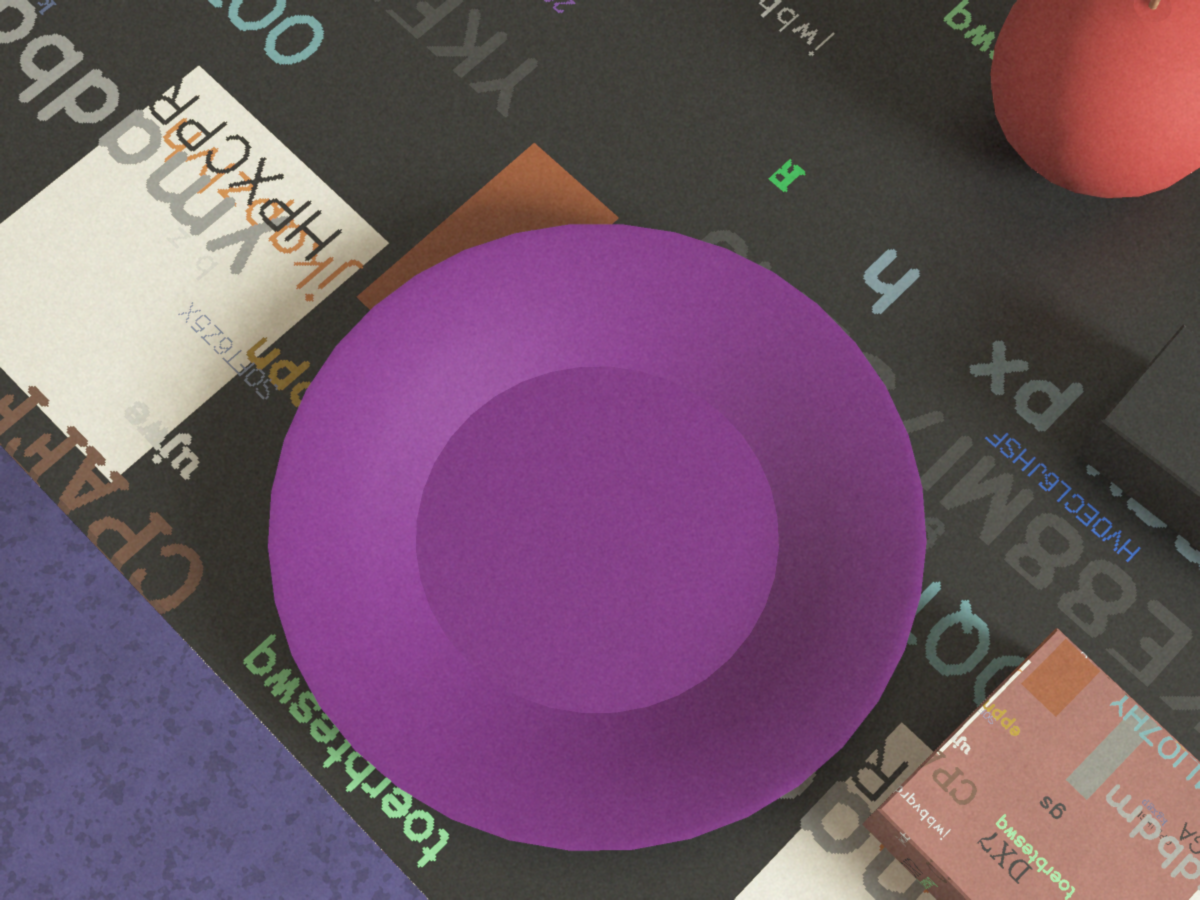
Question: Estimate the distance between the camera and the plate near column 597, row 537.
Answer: Maybe 53.1 cm.

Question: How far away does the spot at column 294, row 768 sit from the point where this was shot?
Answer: Maybe 123.4 cm.

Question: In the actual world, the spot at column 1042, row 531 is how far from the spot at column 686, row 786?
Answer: Somewhere around 14.0 cm.

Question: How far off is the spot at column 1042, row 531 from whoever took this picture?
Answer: Its depth is about 53.7 cm.

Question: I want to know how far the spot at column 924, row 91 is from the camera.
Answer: The camera is 59.1 cm from the spot at column 924, row 91.

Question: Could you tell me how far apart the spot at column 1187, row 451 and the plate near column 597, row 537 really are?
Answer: Just about 17.8 cm.

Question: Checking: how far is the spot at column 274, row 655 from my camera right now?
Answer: Around 52.2 cm.

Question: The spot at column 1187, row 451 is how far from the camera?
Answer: It's about 51.3 cm away.

